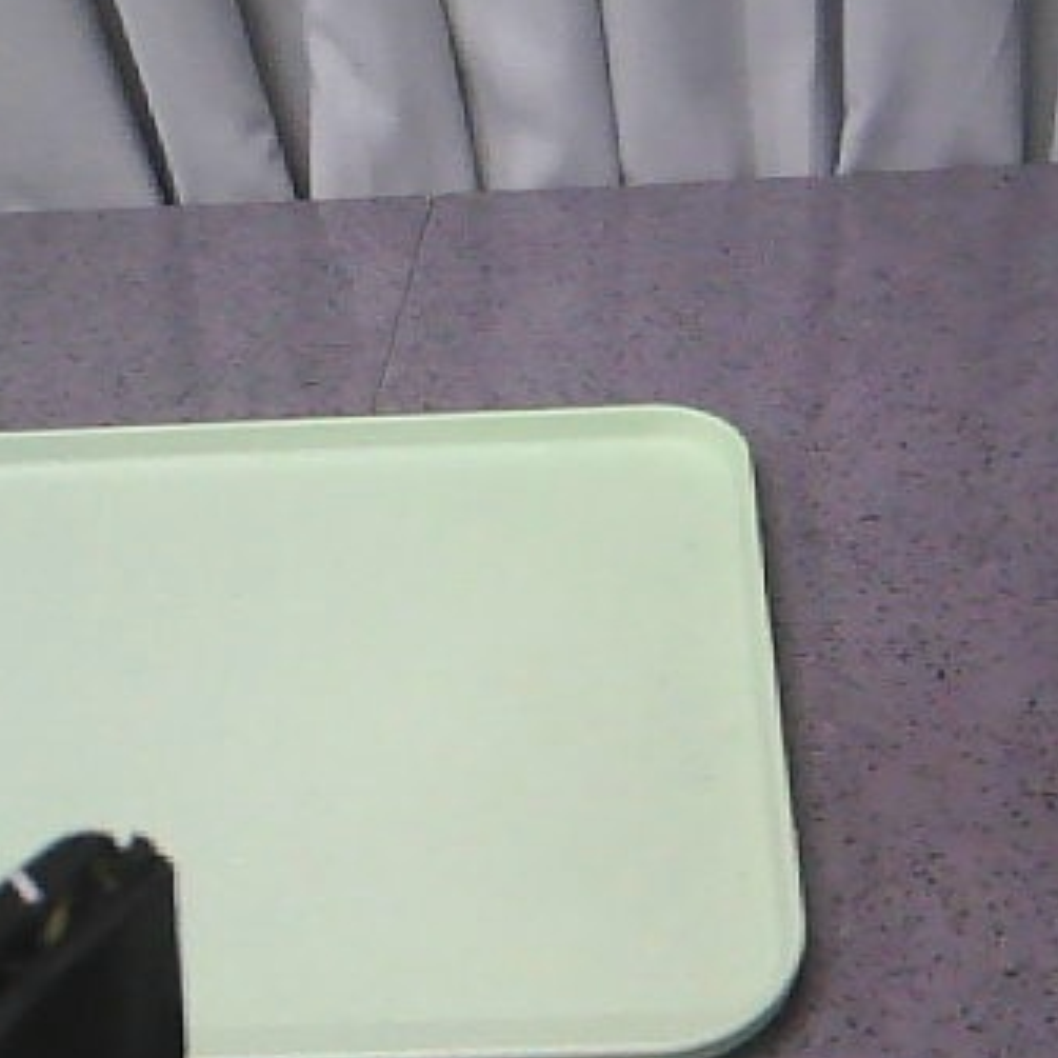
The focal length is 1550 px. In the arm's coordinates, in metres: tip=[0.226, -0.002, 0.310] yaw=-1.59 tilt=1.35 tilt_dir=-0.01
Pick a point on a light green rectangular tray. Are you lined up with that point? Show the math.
Light green rectangular tray: at (421, 683)
Spot straight below the gripper: below the image
Error right in the image ≈ -0.077 m
Error up in the image ≈ 0.262 m
Image right, in the arm's axes = (cos(yaw), sin(yaw)) = (cos(-1.59), sin(-1.59)) = (-0.019, -1.000)
Image up, in the arm's axes = (-sin(yaw), cos(yaw)) = (1.000, -0.019)
Move = error right * image right + error up * image up = -0.077 * (-0.019, -1.000) + 0.262 * (1.000, -0.019) = (0.263, 0.072) m
Goal = tip + move = (0.226, -0.002) + (0.263, 0.072) = (0.489, 0.070) m
Length of the move = sqrt(0.263^2 + 0.072^2) = 0.273 m
Lined up (within 0.02 m)? 0.273 >= 0.02, so no
